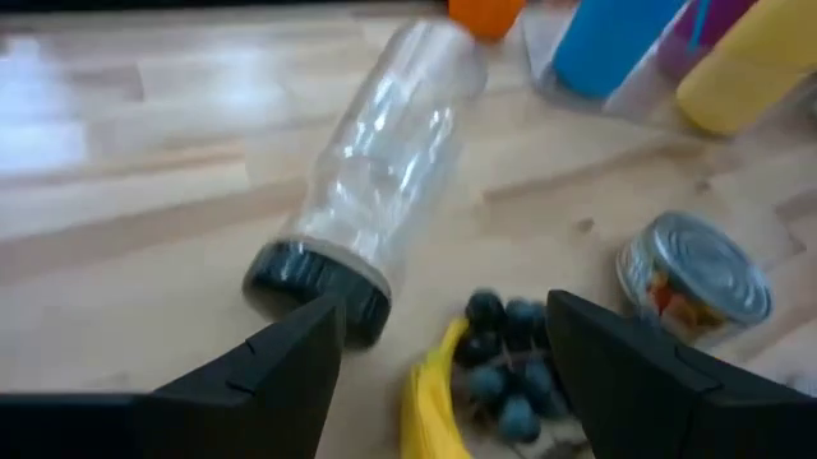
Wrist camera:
(1) If the only one of the bottle seen at (761, 59) and the black lid left unmoved is the one nearest the lens, is the bottle seen at (761, 59) left unmoved?
a. yes b. no
Solution: b
(2) Looking from the camera, where would a wedge on the bottle seen at (761, 59) stop it from drifting sideways into the black lid, left or right?
a. left b. right
Solution: a
(3) For the black lid and the bottle seen at (761, 59) to be equally far from the camera by moving only the bottle seen at (761, 59), should the bottle seen at (761, 59) go away from the camera or toward the camera?
a. toward the camera b. away from the camera
Solution: a
(4) Which word, right or left, makes 'the bottle seen at (761, 59) is not to the ___ of the gripper' false from the camera's view?
a. left b. right
Solution: b
(5) If this image loads line by line from the bottom up, which of the black lid or the bottle seen at (761, 59) appears on screen first?
a. the black lid b. the bottle
Solution: a
(6) Calling sorted(objects, key=lambda o: o.y) on pixel coordinates with y pointing down, which is first, the black lid or the bottle seen at (761, 59)?
a. the black lid b. the bottle
Solution: b
